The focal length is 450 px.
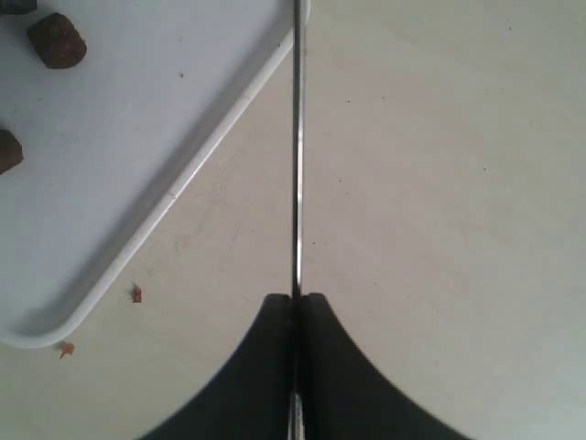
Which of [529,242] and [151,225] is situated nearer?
[151,225]

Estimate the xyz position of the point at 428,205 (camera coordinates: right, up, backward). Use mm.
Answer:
(81, -2, -267)

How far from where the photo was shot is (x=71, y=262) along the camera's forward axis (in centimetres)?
25.4

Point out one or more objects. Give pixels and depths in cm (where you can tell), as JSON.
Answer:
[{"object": "counter", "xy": [440, 202], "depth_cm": 26.7}, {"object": "metal skewer", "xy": [296, 165]}]

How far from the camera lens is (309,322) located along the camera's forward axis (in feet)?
0.324

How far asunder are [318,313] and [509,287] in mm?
206

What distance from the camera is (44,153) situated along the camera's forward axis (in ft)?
0.835

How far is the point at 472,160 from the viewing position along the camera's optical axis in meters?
0.269

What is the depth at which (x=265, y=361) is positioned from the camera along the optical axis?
83mm

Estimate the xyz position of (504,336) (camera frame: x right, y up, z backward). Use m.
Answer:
(0.125, -0.079, -0.266)

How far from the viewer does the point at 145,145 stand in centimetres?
25.8

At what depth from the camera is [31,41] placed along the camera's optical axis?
0.779 feet

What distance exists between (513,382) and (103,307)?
9.42 inches

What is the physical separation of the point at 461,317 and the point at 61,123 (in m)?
0.254

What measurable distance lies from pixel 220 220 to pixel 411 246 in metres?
0.113

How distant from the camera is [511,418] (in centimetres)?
26.5
